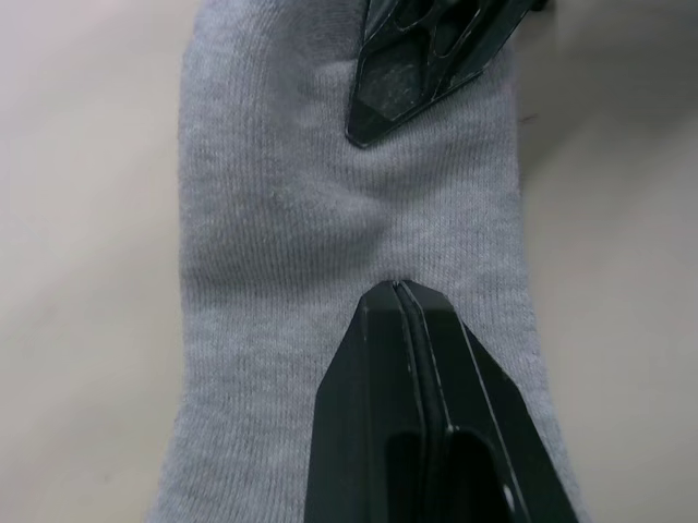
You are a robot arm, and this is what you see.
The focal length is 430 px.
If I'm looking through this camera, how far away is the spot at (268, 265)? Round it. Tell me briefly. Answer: Maybe 9 cm.
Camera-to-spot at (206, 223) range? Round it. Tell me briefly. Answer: 9 cm.
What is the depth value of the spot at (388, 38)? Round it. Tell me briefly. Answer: Roughly 9 cm.
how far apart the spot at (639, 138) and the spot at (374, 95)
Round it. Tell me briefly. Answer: It comes to 7 cm.
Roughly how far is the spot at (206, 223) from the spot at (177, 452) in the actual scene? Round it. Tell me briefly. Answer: Roughly 5 cm.
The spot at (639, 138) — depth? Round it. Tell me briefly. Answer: The spot at (639, 138) sits about 11 cm away.
